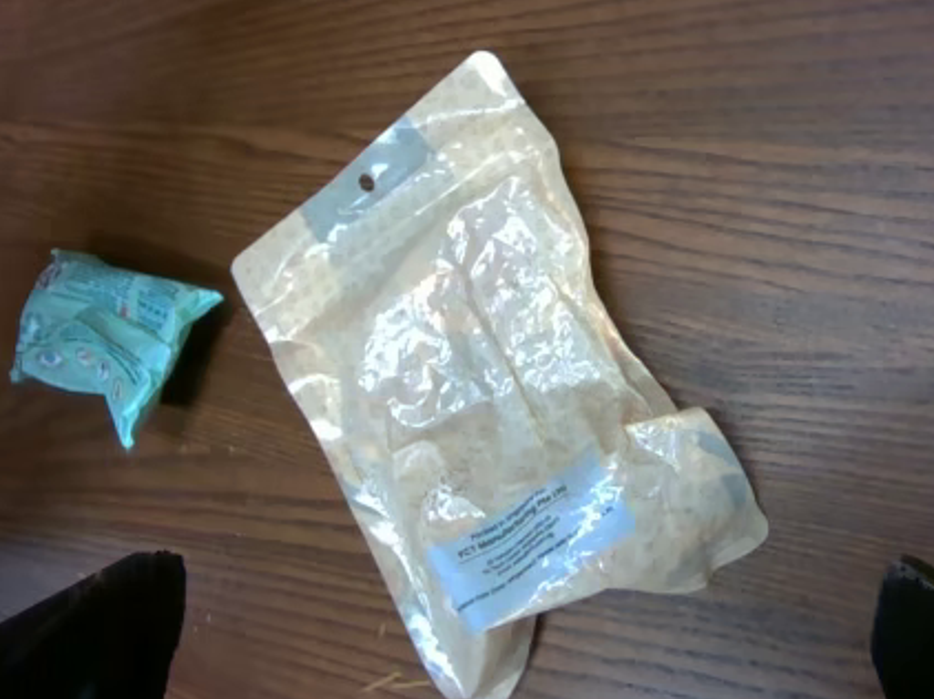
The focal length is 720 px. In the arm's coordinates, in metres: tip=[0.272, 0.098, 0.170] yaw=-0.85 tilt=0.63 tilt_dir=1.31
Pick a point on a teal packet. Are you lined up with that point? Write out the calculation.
Teal packet: pixel (109, 315)
Going straight down, the gripper lands at: (703, 472)
Error right in the picture ≈ -0.291 m
Error up in the picture ≈ 0.064 m
Picture right, in the arm's axes = (cos(yaw), sin(yaw)) = (cos(-0.85), sin(-0.85)) = (0.660, -0.751)
Picture up, in the arm's axes = (-sin(yaw), cos(yaw)) = (0.751, 0.660)
Move = error right · picture right + error up · picture up = -0.291 · (0.660, -0.751) + 0.064 · (0.751, 0.660) = (-0.144, 0.261) m
Goal = tip + move = (0.272, 0.098) + (-0.144, 0.261) = (0.128, 0.359) m
Distance to move = √((-0.144)² + 0.261²) = 0.298 m
Lined up (within 0.02 m)? 0.298 ≥ 0.02, so no
